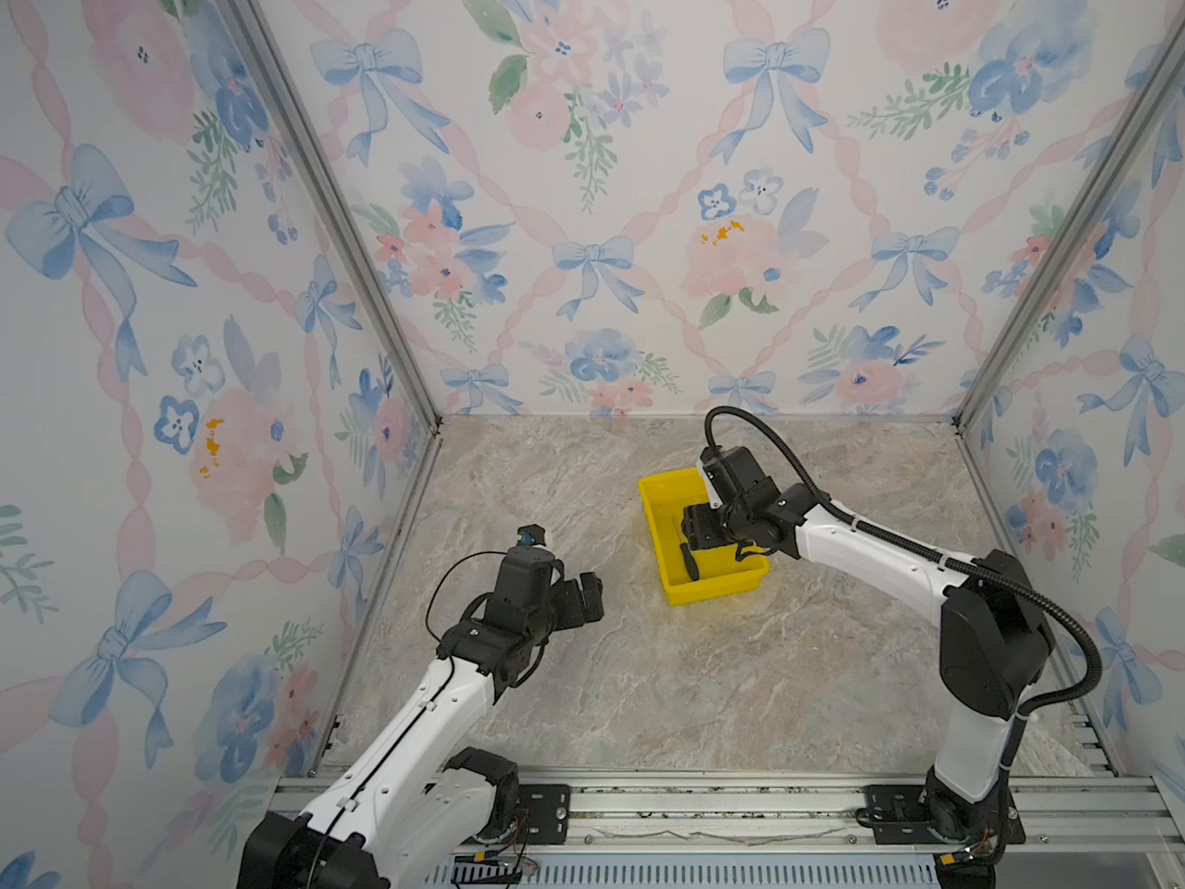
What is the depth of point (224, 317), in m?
0.674
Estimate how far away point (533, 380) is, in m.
1.183
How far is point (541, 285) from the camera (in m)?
1.014
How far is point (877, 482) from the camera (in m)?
1.121
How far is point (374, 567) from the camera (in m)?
1.049
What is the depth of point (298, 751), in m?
0.827
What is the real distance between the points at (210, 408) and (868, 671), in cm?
96.0
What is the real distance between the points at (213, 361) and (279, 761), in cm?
54.8
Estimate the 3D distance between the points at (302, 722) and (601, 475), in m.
0.632
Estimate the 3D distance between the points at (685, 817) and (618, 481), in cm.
59.4
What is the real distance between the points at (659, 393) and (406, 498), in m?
0.573
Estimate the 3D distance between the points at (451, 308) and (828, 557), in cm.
84.0
